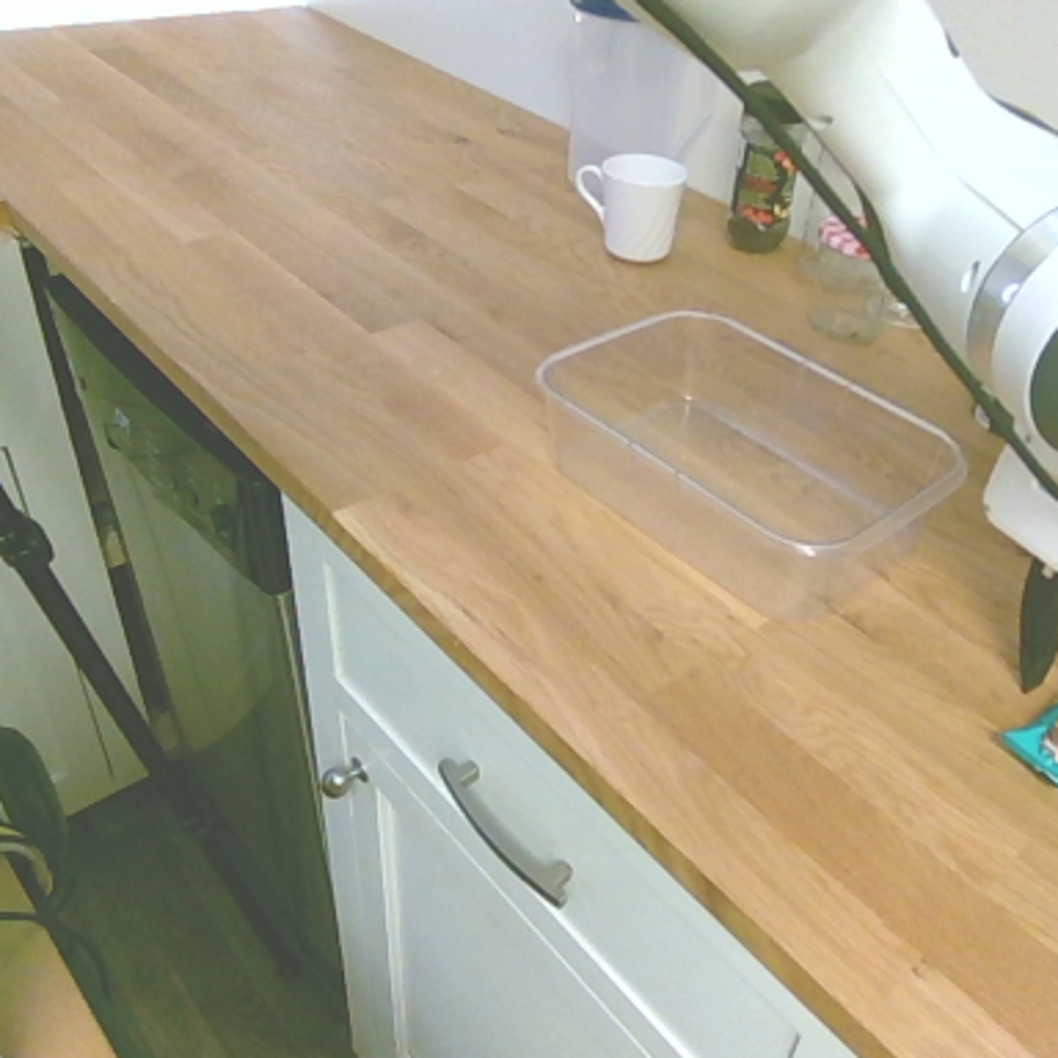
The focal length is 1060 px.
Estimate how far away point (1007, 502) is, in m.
0.581
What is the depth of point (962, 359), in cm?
44.1
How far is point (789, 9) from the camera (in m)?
0.266
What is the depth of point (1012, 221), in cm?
40.9
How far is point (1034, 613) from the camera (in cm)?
60.0
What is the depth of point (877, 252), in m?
0.484
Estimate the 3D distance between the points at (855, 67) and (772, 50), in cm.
12.7
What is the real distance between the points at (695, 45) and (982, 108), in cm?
20.1
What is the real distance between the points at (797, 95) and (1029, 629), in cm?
34.6
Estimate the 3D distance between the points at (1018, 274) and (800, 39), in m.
0.156
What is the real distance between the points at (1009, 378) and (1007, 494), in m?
0.192
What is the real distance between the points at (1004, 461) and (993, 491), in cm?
2.1
